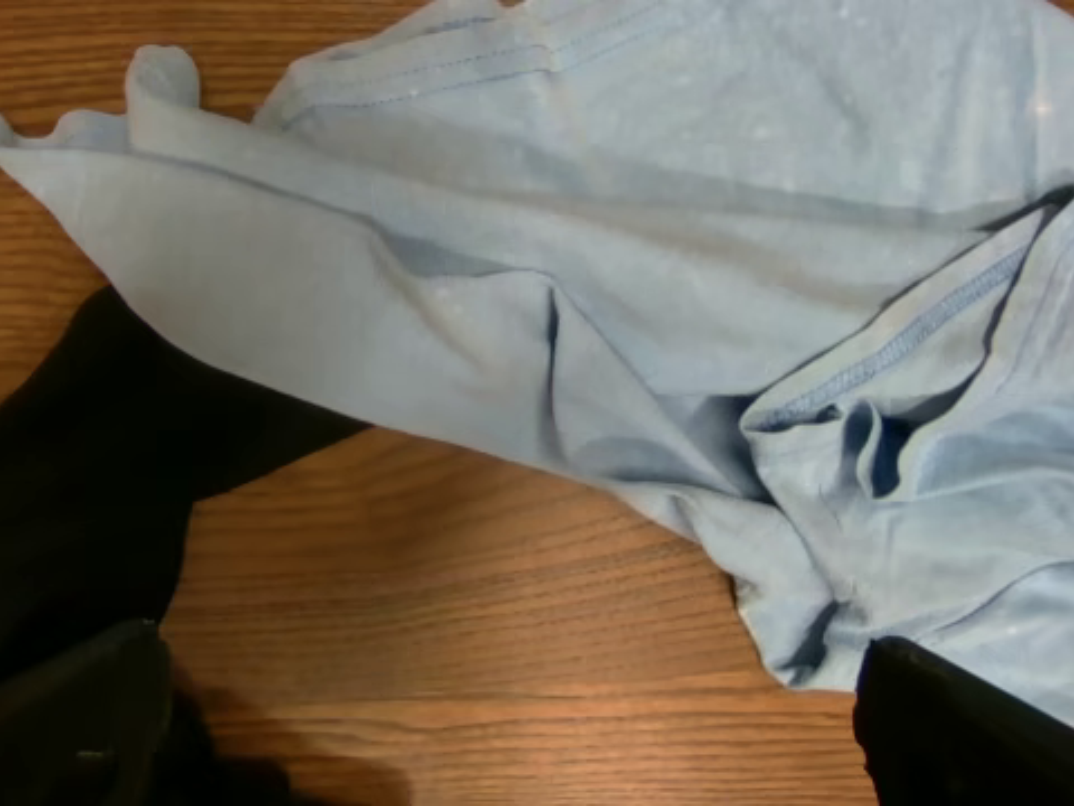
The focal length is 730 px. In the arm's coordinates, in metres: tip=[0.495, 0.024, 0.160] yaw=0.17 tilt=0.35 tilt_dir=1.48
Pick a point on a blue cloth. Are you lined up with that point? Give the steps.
Blue cloth: pixel (582, 233)
Where the gripper would land: (472, 449)
Gap right in the image: about 0.036 m
Gap up in the image: about 0.073 m
Image right, in the arm's axes = (cos(yaw), sin(yaw)) = (cos(0.17), sin(0.17)) = (0.986, 0.169)
Image up, in the arm's axes = (-sin(yaw), cos(yaw)) = (-0.169, 0.986)
Move = gap right * image right + gap up * image up = 0.036 * (0.986, 0.169) + 0.073 * (-0.169, 0.986) = (0.023, 0.078) m
Target = tip + move = (0.495, 0.024) + (0.023, 0.078) = (0.518, 0.102) m
Length of the move = sqrt(0.023^2 + 0.078^2) = 0.081 m
Lined up (within 0.02 m)? 0.081 >= 0.02, so no
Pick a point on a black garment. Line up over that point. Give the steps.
Black garment: pixel (19, 558)
Where the gripper would land: (472, 449)
Gap right in the image: about -0.145 m
Gap up in the image: about -0.034 m
Image right, in the arm's axes = (cos(yaw), sin(yaw)) = (cos(0.17), sin(0.17)) = (0.986, 0.169)
Image up, in the arm's axes = (-sin(yaw), cos(yaw)) = (-0.169, 0.986)
Move = gap right * image right + gap up * image up = -0.145 * (0.986, 0.169) + (-0.034) * (-0.169, 0.986) = (-0.137, -0.058) m
Target = tip + move = (0.495, 0.024) + (-0.137, -0.058) = (0.358, -0.034) m
Length of the move = sqrt((-0.137)^2 + (-0.058)^2) = 0.149 m
Lined up already (within 0.02 m)? 0.149 >= 0.02, so no
